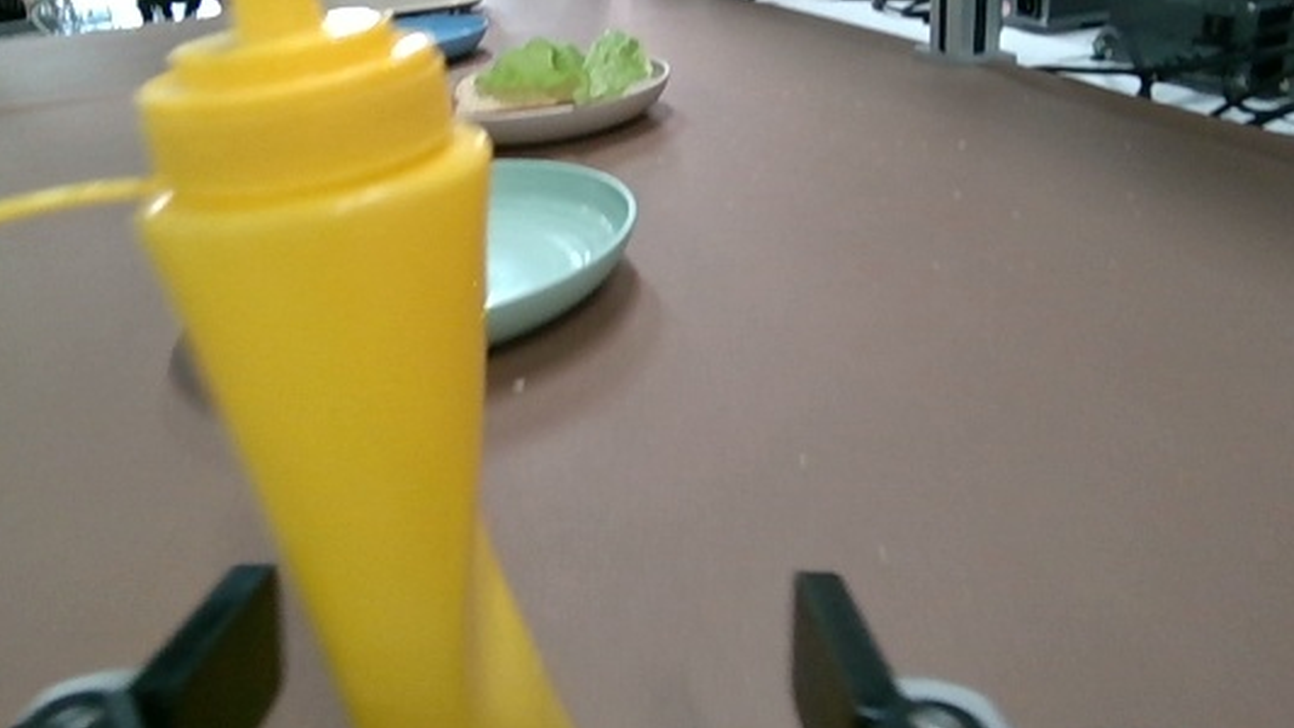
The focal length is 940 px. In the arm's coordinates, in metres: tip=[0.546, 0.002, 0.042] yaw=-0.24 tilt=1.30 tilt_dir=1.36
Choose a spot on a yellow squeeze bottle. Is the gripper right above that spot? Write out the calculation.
Yellow squeeze bottle: at (311, 219)
Going straight down, the gripper lands at: (566, 720)
Gap right in the image ≈ -0.013 m
Gap up in the image ≈ -0.031 m (as if seen from straight overhead; perspective puts the point's pixel above the landing spot)
Image right, in the arm's axes = (cos(yaw), sin(yaw)) = (cos(-0.24), sin(-0.24)) = (0.971, -0.238)
Image up, in the arm's axes = (-sin(yaw), cos(yaw)) = (0.238, 0.971)
Move = gap right × image right + gap up × image up = -0.013 × (0.971, -0.238) + (-0.031) × (0.238, 0.971) = (-0.020, -0.027) m
New position = tip + move = (0.546, 0.002) + (-0.020, -0.027) = (0.526, -0.025) m
Distance to move = √((-0.020)² + (-0.027)²) = 0.034 m
Lined up (within 0.02 m)? 0.034 ≥ 0.02, so no
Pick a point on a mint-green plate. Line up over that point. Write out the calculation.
Mint-green plate: at (564, 219)
Going straight down, the gripper lands at: (566, 720)
Gap right in the image ≈ -0.010 m
Gap up in the image ≈ 0.296 m
Image right, in the arm's axes = (cos(yaw), sin(yaw)) = (cos(-0.24), sin(-0.24)) = (0.971, -0.238)
Image up, in the arm's axes = (-sin(yaw), cos(yaw)) = (0.238, 0.971)
Move = gap right × image right + gap up × image up = -0.010 × (0.971, -0.238) + 0.296 × (0.238, 0.971) = (0.061, 0.290) m
New position = tip + move = (0.546, 0.002) + (0.061, 0.290) = (0.607, 0.292) m
Distance to move = √(0.061² + 0.290²) = 0.296 m
Lined up to begin with (within 0.02 m)? 0.296 ≥ 0.02, so no
